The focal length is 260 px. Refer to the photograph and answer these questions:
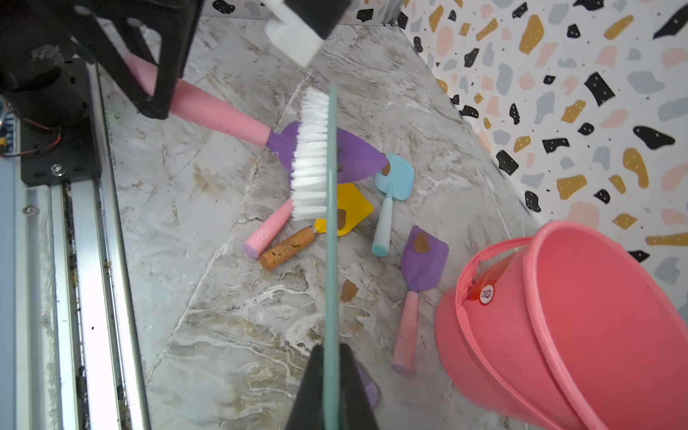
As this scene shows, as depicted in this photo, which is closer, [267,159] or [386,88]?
[267,159]

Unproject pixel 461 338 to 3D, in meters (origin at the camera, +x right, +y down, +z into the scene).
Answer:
(0.140, 0.138, 0.323)

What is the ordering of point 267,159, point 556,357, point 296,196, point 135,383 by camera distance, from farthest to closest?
point 267,159 → point 135,383 → point 556,357 → point 296,196

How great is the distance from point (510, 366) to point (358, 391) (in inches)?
10.49

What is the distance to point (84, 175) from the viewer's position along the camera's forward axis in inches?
12.03

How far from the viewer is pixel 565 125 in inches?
20.88

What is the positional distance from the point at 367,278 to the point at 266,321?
0.498ft

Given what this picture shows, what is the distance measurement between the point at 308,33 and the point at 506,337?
0.987ft

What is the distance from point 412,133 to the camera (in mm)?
567

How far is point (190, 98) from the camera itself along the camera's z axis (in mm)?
177

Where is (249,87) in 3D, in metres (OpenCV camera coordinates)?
(-0.175, -0.218, 0.465)

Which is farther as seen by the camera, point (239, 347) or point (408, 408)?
point (408, 408)

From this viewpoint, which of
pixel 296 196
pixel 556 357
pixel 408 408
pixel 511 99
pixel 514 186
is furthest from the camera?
pixel 514 186

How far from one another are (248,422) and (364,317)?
0.172 m

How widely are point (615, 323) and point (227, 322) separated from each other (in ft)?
1.516

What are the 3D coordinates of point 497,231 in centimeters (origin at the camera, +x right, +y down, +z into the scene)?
(30.0, 3.0, 52.8)

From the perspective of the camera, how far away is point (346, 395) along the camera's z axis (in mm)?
71

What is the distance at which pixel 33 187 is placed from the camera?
0.936ft

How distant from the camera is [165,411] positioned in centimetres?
25.2

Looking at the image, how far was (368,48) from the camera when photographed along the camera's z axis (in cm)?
65.4

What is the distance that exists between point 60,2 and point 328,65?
518 millimetres

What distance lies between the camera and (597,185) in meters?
0.515

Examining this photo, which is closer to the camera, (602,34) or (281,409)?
(281,409)
